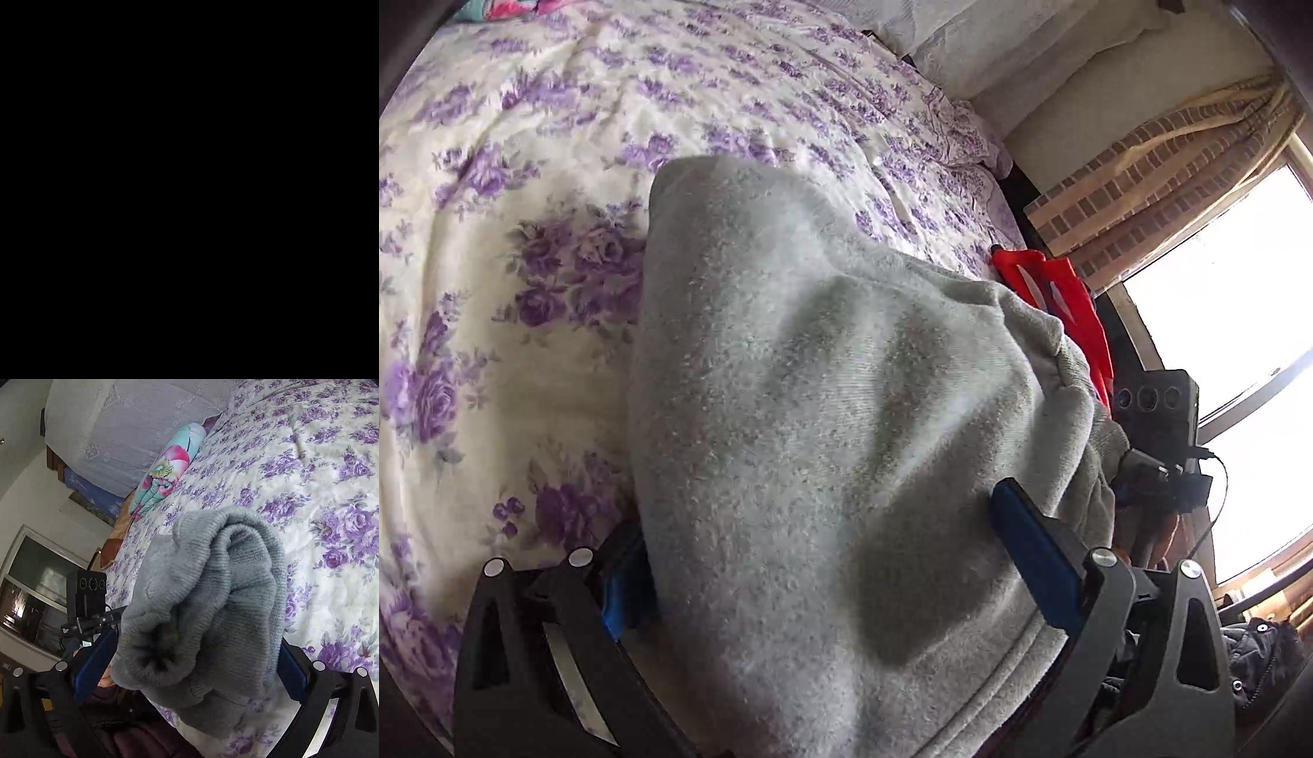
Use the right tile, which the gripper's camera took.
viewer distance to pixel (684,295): 8.4 cm.
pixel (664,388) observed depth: 7.7 cm.
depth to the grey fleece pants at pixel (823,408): 9.5 cm.
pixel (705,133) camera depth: 19.0 cm.
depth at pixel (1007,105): 71.5 cm.
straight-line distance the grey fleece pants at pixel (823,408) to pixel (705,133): 22.0 cm.
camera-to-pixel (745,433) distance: 8.0 cm.
